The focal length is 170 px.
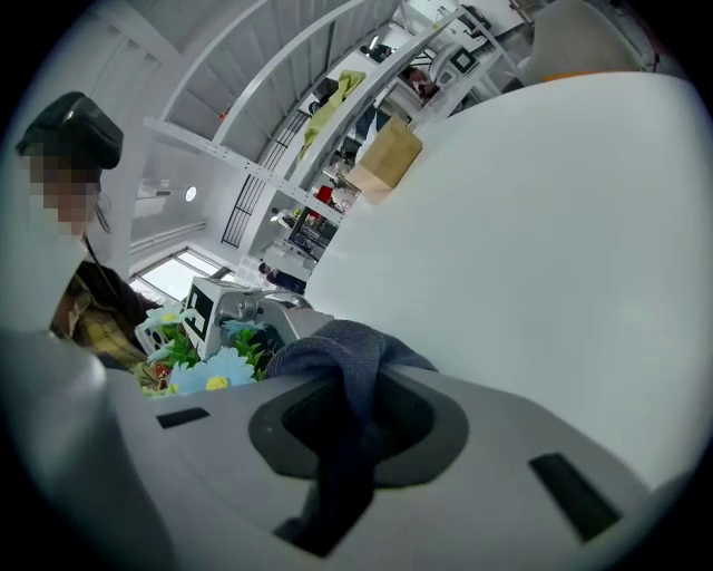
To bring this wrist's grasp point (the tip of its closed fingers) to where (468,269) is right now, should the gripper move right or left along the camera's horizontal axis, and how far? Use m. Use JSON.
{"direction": "right", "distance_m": 0.088}

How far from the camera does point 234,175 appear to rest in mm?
4982

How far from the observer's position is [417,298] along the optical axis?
0.490ft

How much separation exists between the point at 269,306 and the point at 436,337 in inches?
6.14

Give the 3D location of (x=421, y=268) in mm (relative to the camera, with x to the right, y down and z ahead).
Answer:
(59, -12, 160)

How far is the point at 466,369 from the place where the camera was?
0.09 metres

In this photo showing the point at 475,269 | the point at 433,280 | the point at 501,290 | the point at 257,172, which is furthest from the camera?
the point at 257,172

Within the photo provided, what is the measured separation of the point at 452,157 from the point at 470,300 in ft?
0.66

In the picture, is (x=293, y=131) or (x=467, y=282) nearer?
(x=467, y=282)

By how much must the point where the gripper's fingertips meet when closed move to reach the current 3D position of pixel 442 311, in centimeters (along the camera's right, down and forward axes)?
(6.9, -2.9, 1.4)

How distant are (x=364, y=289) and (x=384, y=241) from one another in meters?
0.08

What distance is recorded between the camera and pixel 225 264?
5337mm

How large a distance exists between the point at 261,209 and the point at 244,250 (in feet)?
6.55

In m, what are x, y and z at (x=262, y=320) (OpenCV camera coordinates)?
(-0.103, 0.041, 0.158)

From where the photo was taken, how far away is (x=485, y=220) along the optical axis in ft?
0.38

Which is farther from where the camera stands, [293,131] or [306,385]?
[293,131]

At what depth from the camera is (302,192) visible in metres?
0.67

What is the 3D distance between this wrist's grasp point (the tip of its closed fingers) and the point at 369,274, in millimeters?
157

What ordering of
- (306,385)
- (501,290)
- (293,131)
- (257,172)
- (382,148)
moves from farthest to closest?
(293,131) > (257,172) > (382,148) > (501,290) > (306,385)

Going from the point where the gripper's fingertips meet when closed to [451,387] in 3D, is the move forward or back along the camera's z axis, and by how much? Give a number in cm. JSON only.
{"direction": "back", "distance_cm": 4.1}

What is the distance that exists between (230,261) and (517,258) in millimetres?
7415

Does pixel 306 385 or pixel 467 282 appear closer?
pixel 306 385

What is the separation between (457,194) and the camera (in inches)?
6.02

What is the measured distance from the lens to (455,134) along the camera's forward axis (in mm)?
194

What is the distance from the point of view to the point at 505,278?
8.8 centimetres

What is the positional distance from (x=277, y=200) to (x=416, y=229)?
26.954 feet

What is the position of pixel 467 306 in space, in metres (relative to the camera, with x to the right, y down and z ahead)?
(0.073, 0.018, 0.104)
